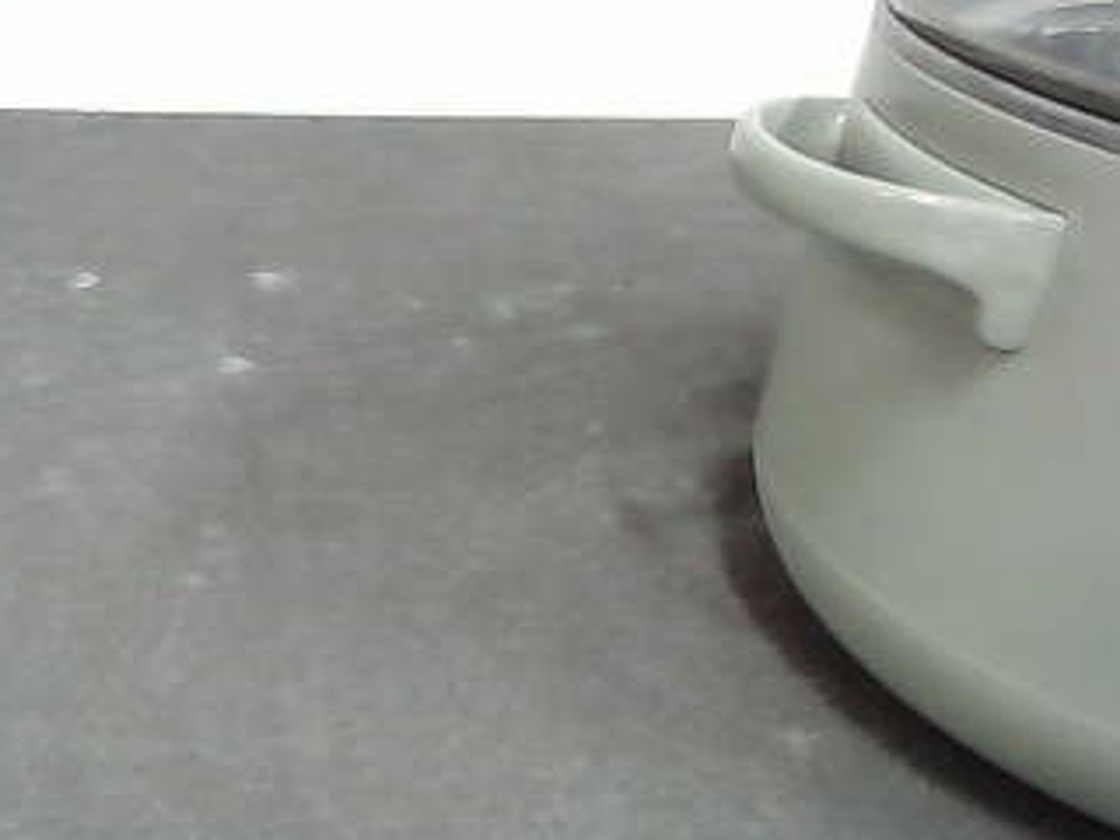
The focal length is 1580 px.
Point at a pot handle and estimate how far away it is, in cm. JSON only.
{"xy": [950, 225], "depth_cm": 26.8}
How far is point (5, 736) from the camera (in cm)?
33.5
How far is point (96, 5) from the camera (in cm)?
70.8
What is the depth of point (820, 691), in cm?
36.2
